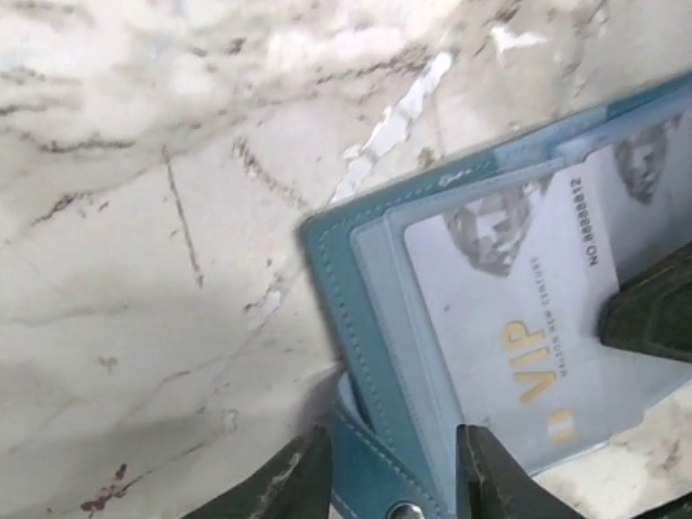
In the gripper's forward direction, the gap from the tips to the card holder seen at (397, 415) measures 0.028 metres.
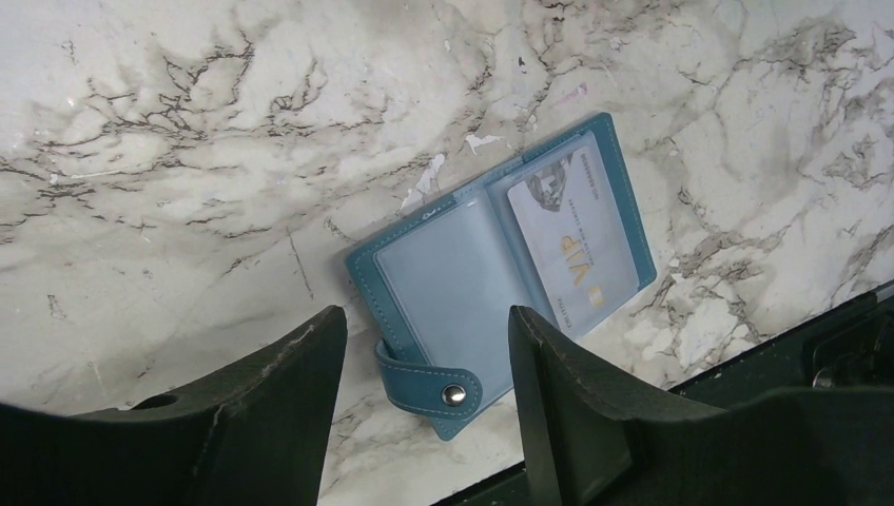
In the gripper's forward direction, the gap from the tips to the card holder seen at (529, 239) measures 0.067 metres.
